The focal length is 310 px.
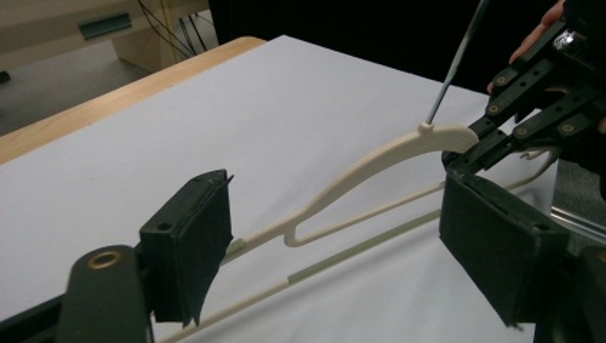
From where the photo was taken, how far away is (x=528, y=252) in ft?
0.216

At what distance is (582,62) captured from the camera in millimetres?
182

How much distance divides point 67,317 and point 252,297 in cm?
19.6

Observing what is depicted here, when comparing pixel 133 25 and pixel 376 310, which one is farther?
pixel 133 25

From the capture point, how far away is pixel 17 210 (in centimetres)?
28.7

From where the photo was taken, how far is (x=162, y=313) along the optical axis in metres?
0.072

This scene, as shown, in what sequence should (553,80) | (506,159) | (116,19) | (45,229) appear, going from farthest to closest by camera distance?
(116,19) → (506,159) → (45,229) → (553,80)

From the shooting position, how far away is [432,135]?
166 mm

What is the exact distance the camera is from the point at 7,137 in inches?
15.52

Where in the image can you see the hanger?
[370, 167]

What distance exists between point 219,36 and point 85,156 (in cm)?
126.7

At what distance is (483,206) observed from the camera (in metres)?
0.080

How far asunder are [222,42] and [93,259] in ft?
5.131

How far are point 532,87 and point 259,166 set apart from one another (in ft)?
0.810

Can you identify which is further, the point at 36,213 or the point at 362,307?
the point at 36,213

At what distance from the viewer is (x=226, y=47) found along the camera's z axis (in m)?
0.616

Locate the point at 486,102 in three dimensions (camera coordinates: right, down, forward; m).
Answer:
(0.269, -0.102, 0.452)

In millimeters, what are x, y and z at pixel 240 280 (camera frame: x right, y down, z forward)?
(-49, 86, 244)
